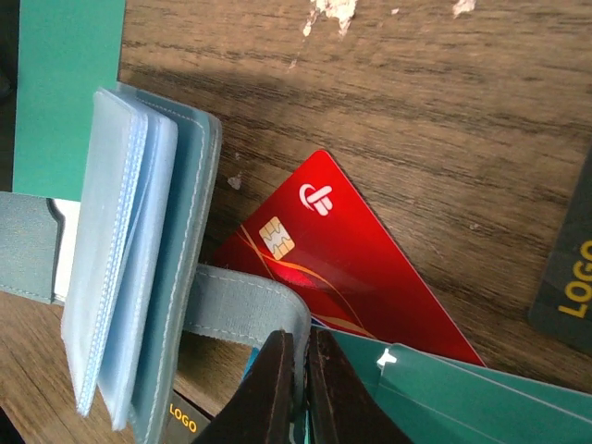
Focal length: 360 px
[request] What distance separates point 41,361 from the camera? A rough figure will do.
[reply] Roughly 20 centimetres from the viewpoint.
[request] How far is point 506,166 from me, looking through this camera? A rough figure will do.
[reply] Maybe 7 centimetres.
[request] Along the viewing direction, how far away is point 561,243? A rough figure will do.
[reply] 7 centimetres from the camera.
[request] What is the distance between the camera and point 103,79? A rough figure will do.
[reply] It's roughly 14 centimetres from the lens.
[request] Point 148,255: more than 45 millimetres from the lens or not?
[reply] yes
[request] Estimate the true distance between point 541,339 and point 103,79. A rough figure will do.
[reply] They're about 16 centimetres apart.
